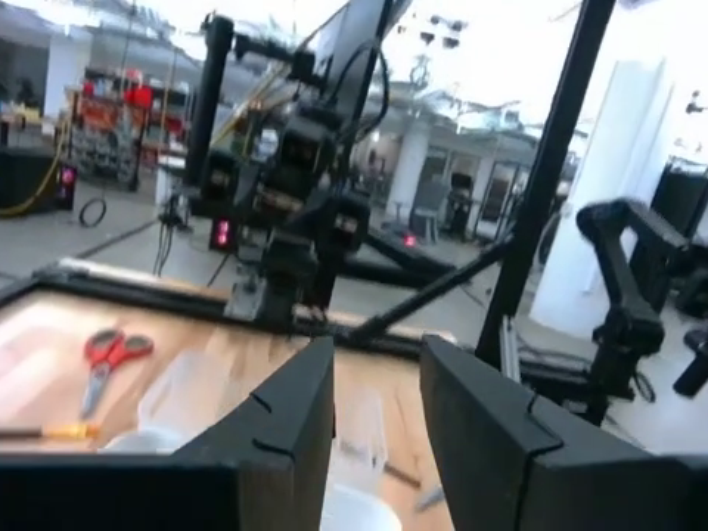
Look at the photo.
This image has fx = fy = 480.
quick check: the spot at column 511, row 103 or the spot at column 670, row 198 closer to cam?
spot at column 670, row 198
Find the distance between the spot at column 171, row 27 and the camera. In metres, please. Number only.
4.25
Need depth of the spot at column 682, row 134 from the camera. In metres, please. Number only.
3.90
